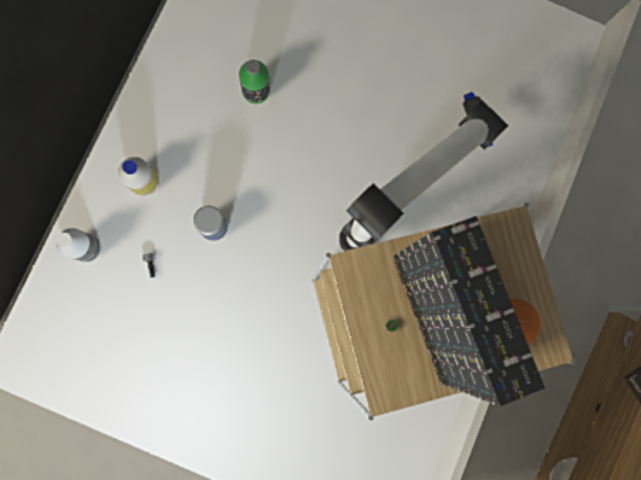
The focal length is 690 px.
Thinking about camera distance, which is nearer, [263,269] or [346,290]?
[346,290]

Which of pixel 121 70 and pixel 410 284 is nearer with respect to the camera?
pixel 410 284

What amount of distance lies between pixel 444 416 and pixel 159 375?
665mm

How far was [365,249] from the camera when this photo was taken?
1.024 meters

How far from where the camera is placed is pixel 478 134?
1.210m

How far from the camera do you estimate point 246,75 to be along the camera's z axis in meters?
1.546

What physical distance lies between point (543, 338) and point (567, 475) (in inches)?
60.05

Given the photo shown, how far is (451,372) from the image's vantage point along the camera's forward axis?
0.904 metres

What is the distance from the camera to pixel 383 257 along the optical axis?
3.359ft

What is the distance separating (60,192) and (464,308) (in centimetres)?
189.2

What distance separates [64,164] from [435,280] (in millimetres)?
1758

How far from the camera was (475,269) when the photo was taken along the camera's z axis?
0.742 metres

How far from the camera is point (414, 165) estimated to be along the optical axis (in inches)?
44.38

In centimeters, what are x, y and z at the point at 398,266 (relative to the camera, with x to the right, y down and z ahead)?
(11.3, 3.8, 99.8)

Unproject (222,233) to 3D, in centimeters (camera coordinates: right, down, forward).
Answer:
(-22.5, -1.5, 158.5)

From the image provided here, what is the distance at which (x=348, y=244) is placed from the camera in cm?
161.4
